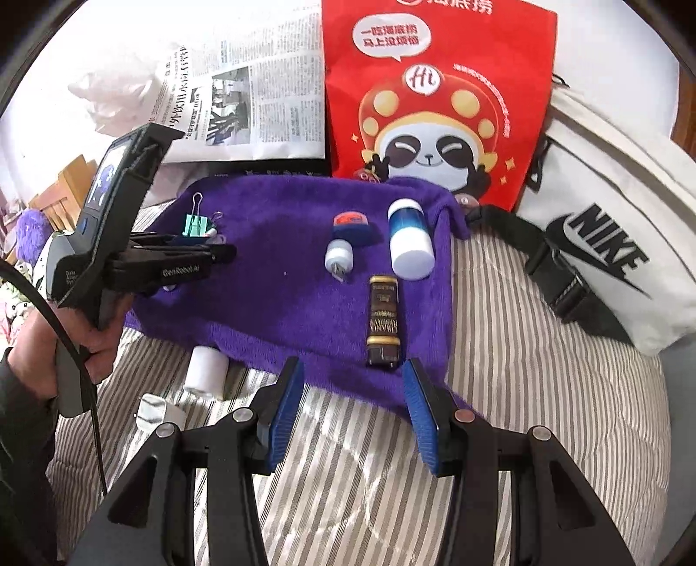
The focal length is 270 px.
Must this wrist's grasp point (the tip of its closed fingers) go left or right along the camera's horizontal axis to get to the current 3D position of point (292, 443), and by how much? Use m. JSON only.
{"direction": "left", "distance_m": 0.041}

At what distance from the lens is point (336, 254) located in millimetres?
217

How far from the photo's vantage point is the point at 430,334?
0.16m

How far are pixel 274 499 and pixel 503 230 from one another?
32.2 cm

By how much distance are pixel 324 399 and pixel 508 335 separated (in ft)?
0.51

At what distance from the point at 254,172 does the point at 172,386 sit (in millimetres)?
287

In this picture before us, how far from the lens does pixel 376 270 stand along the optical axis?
0.23m

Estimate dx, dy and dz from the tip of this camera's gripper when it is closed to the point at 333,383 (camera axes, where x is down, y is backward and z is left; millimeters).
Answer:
(14, -18, 13)

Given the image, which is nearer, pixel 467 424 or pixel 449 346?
pixel 467 424

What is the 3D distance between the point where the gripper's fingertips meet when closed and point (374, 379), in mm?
18

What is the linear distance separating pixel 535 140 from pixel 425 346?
9.40 inches

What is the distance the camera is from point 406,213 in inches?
9.08

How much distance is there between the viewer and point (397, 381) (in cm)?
13.9

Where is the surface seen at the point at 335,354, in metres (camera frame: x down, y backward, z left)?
(0.041, -0.185, 0.013)

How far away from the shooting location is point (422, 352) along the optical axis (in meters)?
0.16

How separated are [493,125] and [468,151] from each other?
41 mm

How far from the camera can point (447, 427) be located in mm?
71

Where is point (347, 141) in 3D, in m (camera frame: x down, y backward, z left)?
(-0.170, -0.262, 0.007)

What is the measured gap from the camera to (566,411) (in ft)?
0.48

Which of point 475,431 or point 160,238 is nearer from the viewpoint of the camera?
point 475,431

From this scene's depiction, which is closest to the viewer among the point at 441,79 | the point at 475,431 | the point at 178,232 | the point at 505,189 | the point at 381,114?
the point at 475,431

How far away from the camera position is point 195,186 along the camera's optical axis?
0.30 metres

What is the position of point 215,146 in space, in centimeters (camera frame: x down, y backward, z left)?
(-18.3, -25.9, 16.9)

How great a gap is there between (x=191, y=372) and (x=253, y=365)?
4.6 centimetres

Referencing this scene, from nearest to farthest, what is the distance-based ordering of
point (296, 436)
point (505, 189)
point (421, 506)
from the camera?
point (421, 506) < point (296, 436) < point (505, 189)

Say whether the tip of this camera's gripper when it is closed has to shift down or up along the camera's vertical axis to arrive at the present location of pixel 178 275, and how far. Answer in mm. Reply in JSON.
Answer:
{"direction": "up", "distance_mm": 49}

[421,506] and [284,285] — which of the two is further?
[284,285]
